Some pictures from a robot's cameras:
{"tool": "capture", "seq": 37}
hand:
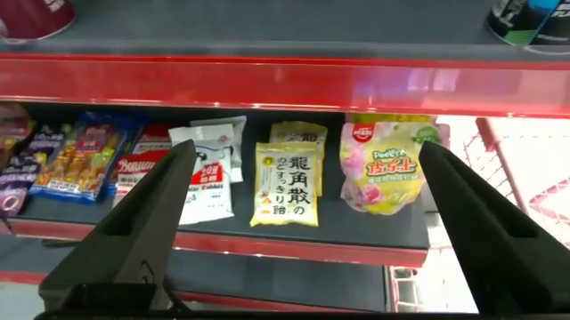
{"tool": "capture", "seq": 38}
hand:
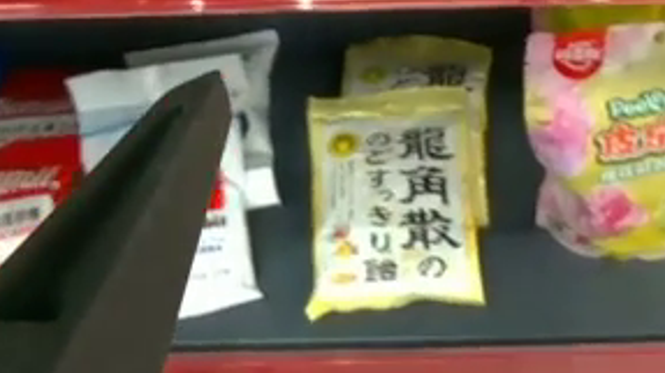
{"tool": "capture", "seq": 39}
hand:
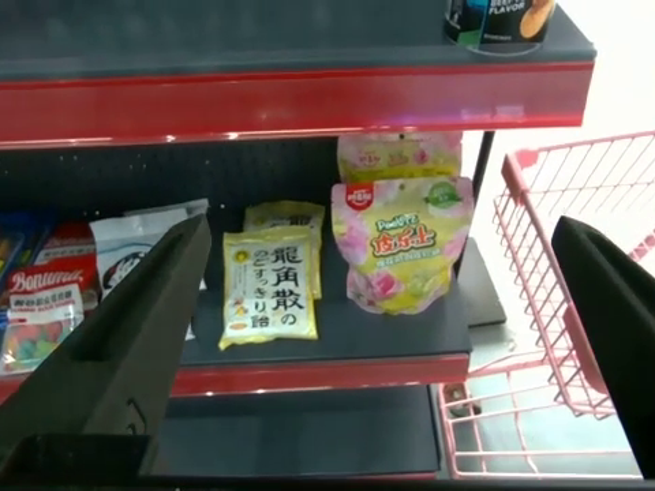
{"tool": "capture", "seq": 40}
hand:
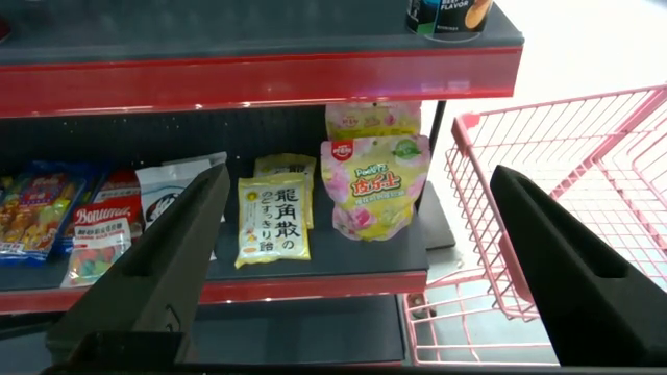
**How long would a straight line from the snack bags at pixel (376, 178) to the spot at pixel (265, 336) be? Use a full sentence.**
The actual distance between the snack bags at pixel (376, 178) and the spot at pixel (265, 336) is close to 600 mm.

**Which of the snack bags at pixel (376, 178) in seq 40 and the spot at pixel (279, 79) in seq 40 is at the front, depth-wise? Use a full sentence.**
Of the spot at pixel (279, 79) in seq 40 and the snack bags at pixel (376, 178) in seq 40, the one nearer the lens is the spot at pixel (279, 79) in seq 40.

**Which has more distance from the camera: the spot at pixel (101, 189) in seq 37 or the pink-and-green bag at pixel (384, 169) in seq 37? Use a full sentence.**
Depth comparison of the pink-and-green bag at pixel (384, 169) in seq 37 and the spot at pixel (101, 189) in seq 37: the farther is the spot at pixel (101, 189) in seq 37.

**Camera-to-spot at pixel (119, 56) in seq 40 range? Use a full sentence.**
The z-distance from the camera to the spot at pixel (119, 56) in seq 40 is 269 mm.

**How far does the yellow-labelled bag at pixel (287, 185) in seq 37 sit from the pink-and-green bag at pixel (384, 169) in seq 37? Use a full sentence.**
The straight-line distance between the pink-and-green bag at pixel (384, 169) in seq 37 and the yellow-labelled bag at pixel (287, 185) in seq 37 is 198 mm.

